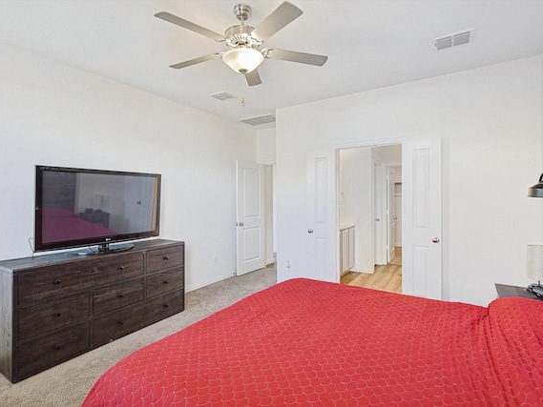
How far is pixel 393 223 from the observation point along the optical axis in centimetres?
710

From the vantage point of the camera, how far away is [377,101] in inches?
148

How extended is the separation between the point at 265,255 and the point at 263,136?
242 cm

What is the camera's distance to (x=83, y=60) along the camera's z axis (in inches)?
113

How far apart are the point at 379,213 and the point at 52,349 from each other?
5393mm

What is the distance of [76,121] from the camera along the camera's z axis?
3052 mm

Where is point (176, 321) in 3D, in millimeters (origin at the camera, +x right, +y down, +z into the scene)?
(-1082, 1341, 3268)

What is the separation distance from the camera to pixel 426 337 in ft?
4.99

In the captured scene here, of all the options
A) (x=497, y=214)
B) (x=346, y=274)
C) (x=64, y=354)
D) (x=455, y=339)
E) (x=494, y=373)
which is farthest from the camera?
(x=346, y=274)

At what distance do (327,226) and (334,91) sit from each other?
5.97 ft

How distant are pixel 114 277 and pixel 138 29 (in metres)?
2.27

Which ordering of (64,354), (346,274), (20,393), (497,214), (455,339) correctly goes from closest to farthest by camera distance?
1. (455,339)
2. (20,393)
3. (64,354)
4. (497,214)
5. (346,274)

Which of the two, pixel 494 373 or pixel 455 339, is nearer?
pixel 494 373

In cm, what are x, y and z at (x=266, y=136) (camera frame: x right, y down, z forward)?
(-10, -132, 573)

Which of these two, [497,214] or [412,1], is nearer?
[412,1]

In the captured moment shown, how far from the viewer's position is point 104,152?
332 cm

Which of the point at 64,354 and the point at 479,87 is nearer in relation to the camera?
the point at 64,354

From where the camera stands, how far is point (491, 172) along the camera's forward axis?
3.11 m

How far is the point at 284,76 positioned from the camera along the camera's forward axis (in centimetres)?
331

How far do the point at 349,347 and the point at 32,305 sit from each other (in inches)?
95.4

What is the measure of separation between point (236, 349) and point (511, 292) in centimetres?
239

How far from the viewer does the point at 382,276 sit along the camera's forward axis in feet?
16.7

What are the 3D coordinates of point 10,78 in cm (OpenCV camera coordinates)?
(-235, -112, 258)
